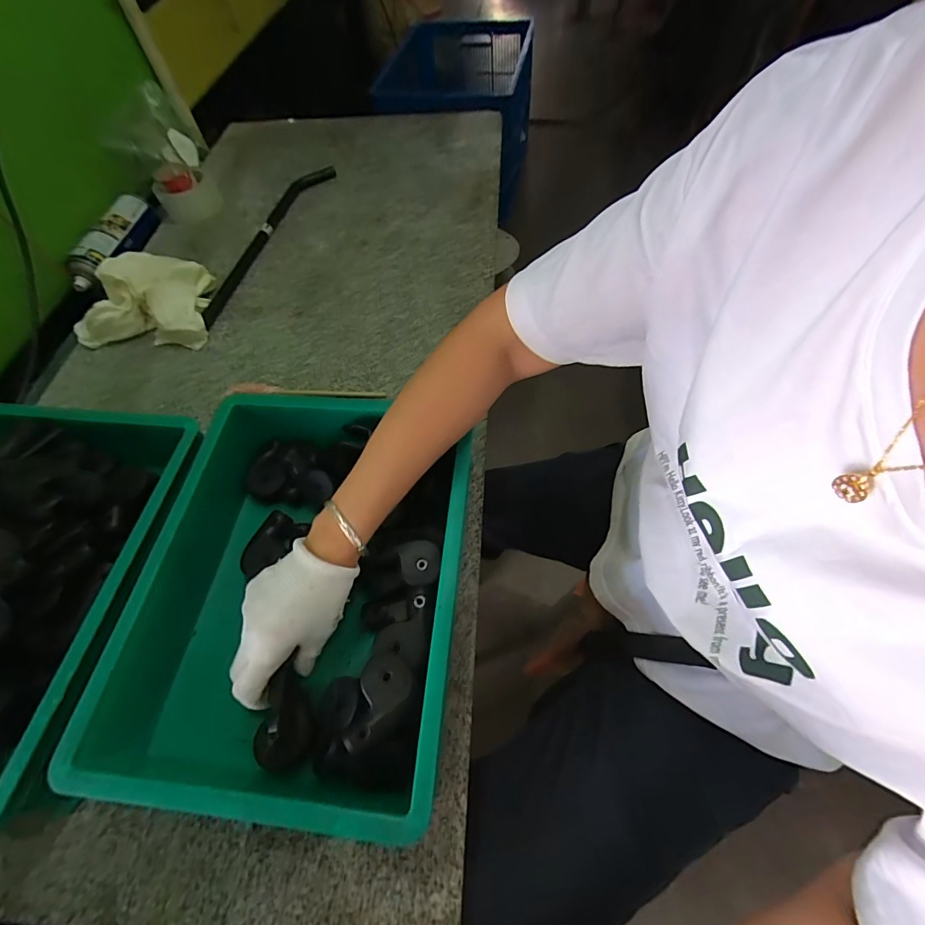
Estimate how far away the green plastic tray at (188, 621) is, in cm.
41.0
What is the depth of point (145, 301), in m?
0.613
